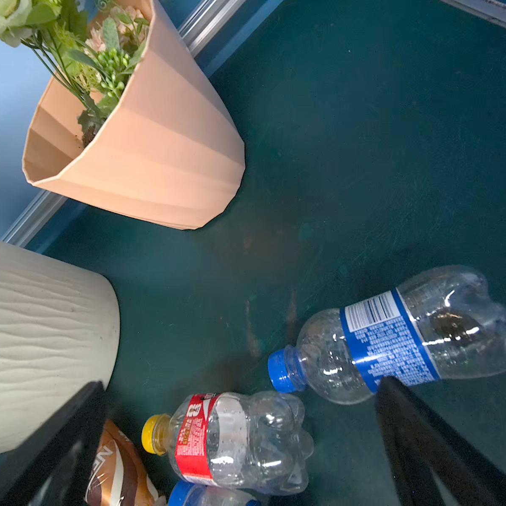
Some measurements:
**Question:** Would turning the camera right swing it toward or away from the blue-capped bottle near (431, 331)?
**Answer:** toward

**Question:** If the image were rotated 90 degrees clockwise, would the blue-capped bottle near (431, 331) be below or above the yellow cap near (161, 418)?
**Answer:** below

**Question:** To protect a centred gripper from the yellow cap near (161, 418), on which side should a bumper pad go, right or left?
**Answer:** left

